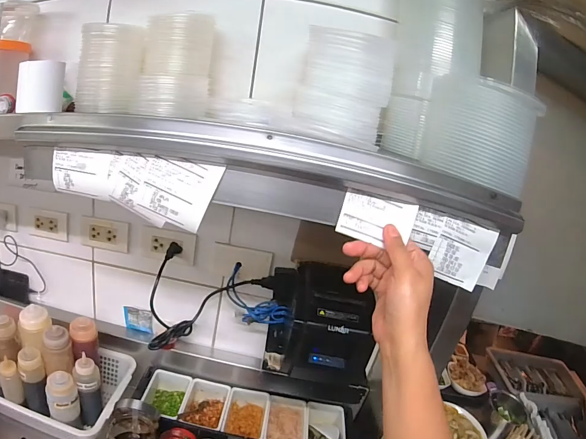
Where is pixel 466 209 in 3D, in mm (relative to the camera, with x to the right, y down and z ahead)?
(199, -18, 392)

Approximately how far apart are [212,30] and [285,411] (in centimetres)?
78.0

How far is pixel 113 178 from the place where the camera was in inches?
14.98

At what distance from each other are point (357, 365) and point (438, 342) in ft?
0.49

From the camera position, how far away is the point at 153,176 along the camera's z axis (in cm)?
38.0

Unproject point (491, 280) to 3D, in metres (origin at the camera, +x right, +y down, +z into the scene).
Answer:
(0.337, 0.085, 0.553)

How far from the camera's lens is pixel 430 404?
0.31 m

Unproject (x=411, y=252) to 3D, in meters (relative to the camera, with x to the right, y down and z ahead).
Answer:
(0.124, 0.030, 0.371)

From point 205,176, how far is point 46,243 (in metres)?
0.59

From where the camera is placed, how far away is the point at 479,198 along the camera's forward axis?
0.39 meters

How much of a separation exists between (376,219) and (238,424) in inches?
23.35

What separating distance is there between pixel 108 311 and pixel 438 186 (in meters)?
0.75

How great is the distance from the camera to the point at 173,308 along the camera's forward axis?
2.512ft

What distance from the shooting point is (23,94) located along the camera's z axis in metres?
0.37

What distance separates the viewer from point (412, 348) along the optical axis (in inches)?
12.77

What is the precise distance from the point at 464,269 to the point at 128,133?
41.2 centimetres

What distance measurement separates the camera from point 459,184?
0.38 meters

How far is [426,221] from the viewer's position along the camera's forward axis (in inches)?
15.65
